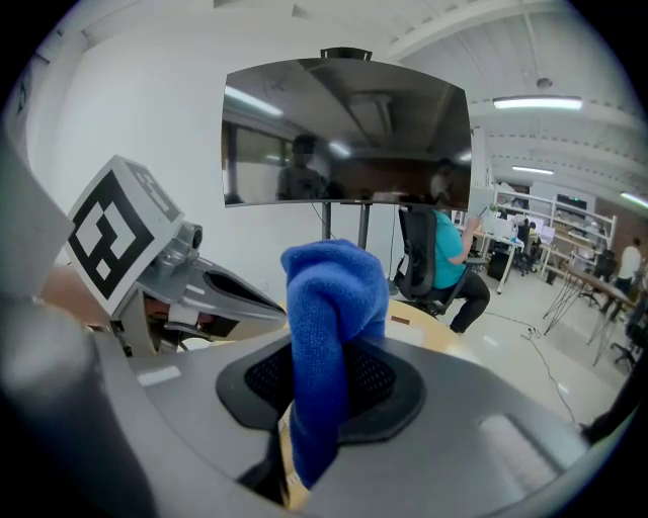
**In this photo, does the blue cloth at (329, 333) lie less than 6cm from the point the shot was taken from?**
nope

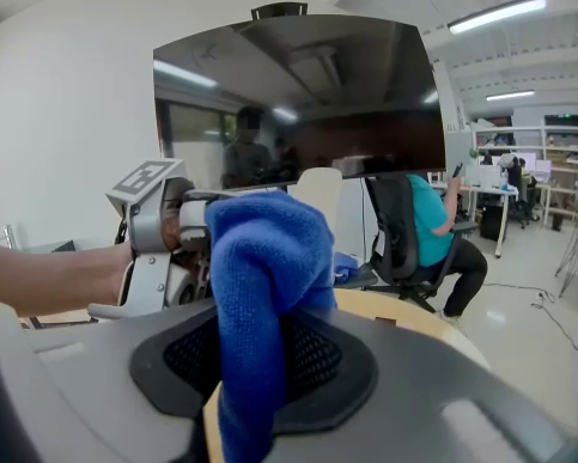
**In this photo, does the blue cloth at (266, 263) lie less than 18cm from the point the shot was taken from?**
yep

